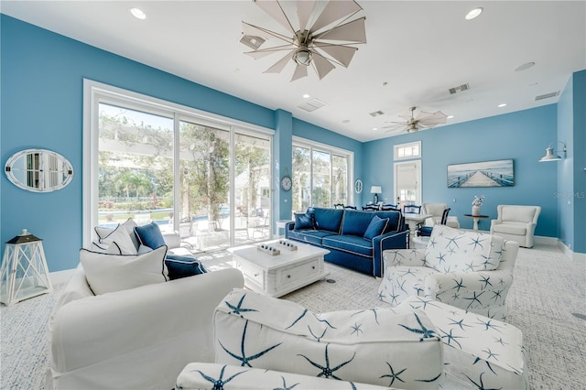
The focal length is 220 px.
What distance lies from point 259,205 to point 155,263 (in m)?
4.00

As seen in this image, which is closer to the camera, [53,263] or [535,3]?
[535,3]

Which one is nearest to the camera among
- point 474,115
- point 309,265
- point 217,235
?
point 309,265

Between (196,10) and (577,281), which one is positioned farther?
(577,281)

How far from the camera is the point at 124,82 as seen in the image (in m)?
3.33

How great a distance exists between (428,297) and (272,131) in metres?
4.66

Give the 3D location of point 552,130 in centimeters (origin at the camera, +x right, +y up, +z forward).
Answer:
(608, 151, 505)

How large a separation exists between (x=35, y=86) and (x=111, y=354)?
3.55m

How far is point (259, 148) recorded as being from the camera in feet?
17.4

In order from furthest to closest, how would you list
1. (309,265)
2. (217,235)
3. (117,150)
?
(217,235)
(117,150)
(309,265)

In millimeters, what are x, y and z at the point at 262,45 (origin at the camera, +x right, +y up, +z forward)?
(-440, 2148, 3096)

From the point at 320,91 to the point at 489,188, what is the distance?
538 centimetres

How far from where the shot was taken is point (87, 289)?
4.04ft

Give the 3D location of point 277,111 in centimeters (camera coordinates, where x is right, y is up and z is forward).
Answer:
(-37, 208, 534)

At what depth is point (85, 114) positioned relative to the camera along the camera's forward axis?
3.00m

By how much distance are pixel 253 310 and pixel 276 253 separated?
2.16 metres

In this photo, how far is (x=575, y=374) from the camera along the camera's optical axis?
1461mm

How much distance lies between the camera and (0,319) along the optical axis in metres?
2.03

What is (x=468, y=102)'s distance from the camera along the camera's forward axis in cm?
491

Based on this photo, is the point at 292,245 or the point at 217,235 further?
the point at 217,235

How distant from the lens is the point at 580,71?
3674 millimetres

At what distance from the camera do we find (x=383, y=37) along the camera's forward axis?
2.86 metres

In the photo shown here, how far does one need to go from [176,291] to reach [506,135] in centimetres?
794
